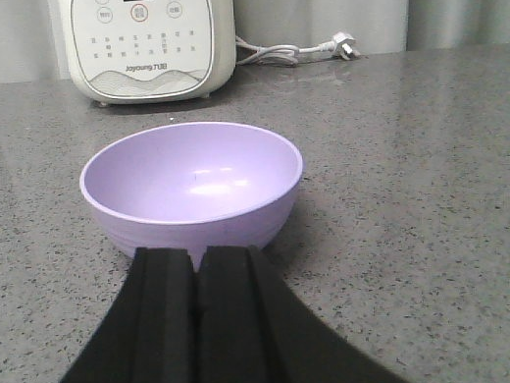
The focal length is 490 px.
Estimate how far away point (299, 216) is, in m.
0.337
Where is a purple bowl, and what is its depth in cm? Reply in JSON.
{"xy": [192, 188], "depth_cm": 34.0}
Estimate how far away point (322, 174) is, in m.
0.391
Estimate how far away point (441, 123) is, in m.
0.463
